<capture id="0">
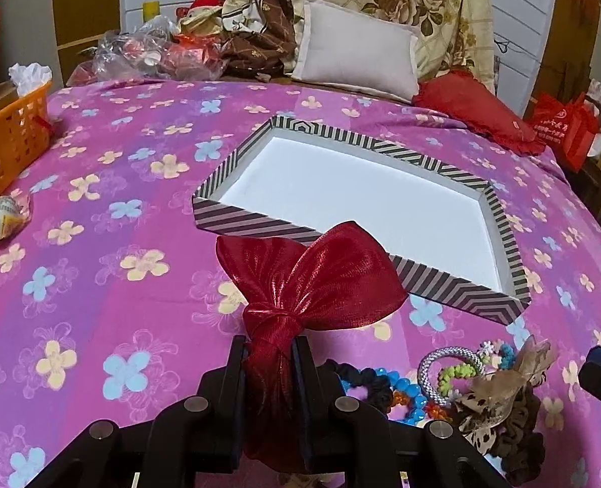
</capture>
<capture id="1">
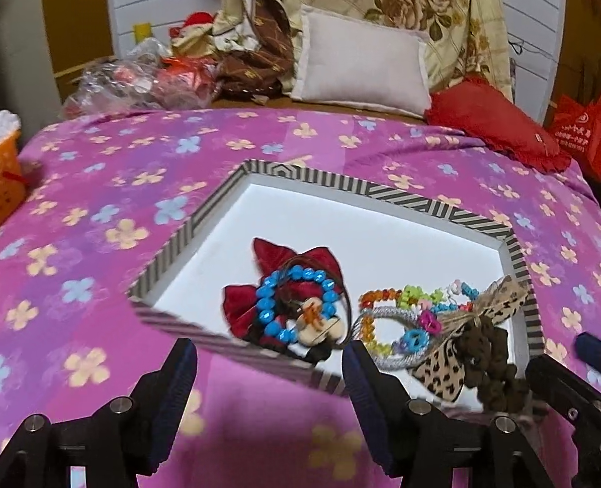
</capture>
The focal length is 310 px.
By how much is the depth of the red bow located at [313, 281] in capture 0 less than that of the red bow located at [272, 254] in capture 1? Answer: 0.133 meters.
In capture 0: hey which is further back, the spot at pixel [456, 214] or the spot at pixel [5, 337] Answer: The spot at pixel [456, 214].
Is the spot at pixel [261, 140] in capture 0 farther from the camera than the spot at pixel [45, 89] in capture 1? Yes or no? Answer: No.
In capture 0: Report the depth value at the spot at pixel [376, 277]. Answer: 0.126 meters.
